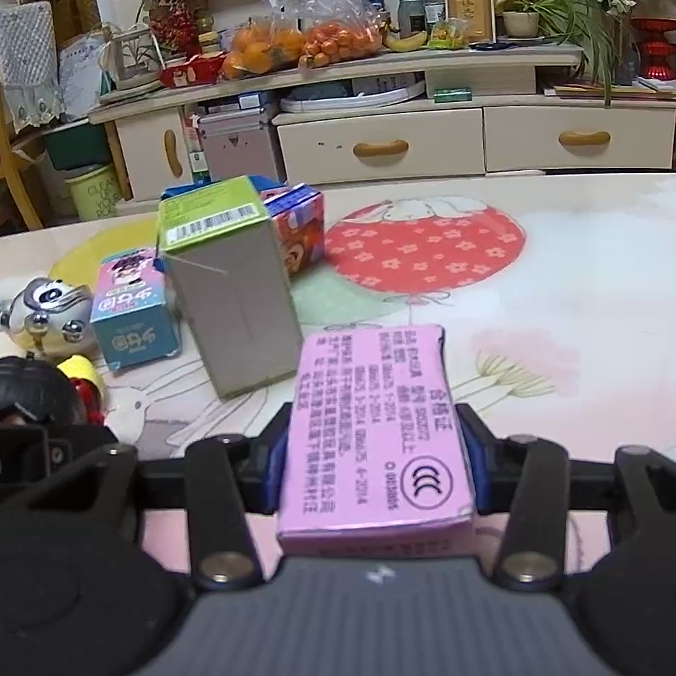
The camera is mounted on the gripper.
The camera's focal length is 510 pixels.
Query: Relative to where the cardboard box at (x=219, y=246) is, is the pink box at (x=376, y=479) farther from the lens or closer to it?
Result: Closer
Query: Going by the photo, to move the cardboard box at (x=219, y=246) to where the pink box at (x=376, y=479) is, would you go right or left?
Result: Right
Query: In the image, going from the cardboard box at (x=219, y=246) to the pink box at (x=376, y=479), is the direction up or down?
Result: Down
Query: Would the gripper, opening to 10 centimeters, be too small for the cardboard box at (x=219, y=246)? Reply YES or NO.
Result: NO
